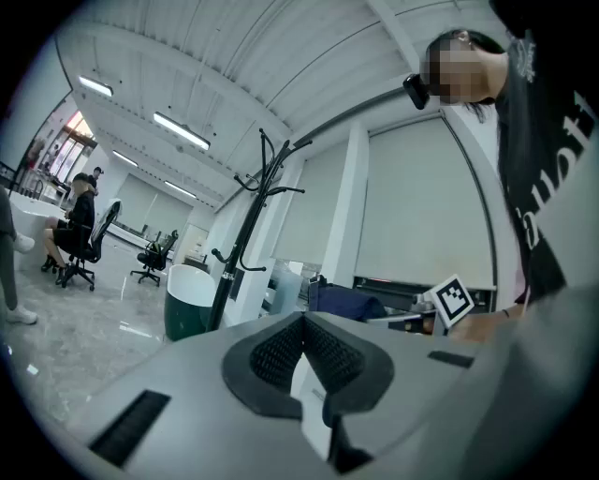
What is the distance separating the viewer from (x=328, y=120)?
1353 mm

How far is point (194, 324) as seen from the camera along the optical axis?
115.4 centimetres

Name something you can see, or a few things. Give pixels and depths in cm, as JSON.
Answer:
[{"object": "rack", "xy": [245, 234], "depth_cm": 55.9}]

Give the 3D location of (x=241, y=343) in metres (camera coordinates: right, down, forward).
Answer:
(-0.031, 0.055, 0.062)

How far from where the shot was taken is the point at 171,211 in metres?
4.089

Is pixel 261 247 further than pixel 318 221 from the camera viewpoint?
Yes

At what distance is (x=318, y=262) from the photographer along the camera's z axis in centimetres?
101.4

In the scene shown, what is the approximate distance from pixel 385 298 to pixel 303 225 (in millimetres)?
885

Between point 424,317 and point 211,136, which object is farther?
point 211,136

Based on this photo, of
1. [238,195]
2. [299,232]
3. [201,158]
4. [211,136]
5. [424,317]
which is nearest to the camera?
[424,317]

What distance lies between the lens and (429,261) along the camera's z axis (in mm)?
577

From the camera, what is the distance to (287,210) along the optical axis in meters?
1.613

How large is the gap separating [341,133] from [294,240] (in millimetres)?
1383

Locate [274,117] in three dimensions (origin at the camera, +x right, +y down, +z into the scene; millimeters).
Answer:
(-365, -1704, 1591)

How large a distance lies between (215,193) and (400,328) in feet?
17.906

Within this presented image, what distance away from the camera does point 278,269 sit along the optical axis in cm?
181.6

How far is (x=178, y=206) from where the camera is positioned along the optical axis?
4.245 metres

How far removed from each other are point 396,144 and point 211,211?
5.637m
